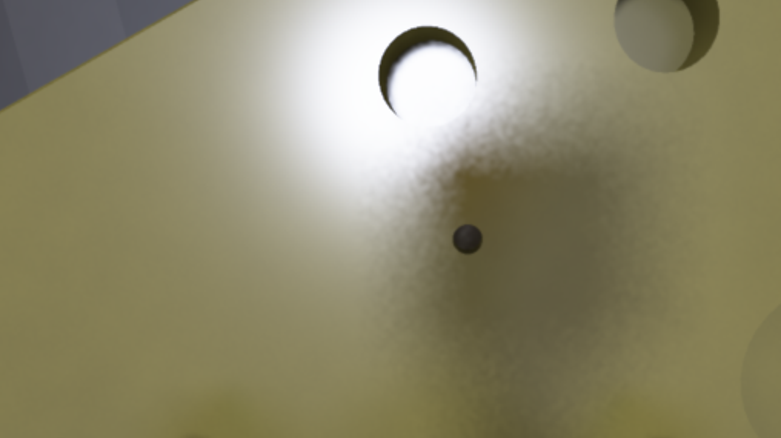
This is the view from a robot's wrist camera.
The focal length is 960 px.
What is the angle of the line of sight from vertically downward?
5°
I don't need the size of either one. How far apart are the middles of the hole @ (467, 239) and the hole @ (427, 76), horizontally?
2.4 centimeters
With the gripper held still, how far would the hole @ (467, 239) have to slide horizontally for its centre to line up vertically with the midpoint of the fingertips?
3.1 centimeters
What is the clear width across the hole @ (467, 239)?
0.4 centimeters
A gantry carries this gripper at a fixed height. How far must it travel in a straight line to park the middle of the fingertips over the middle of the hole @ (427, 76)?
5.3 centimeters
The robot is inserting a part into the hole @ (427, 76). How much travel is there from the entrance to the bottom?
1.7 centimeters
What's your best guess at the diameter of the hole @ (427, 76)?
1.4 centimeters
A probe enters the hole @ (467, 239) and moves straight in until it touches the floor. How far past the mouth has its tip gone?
0.8 centimeters
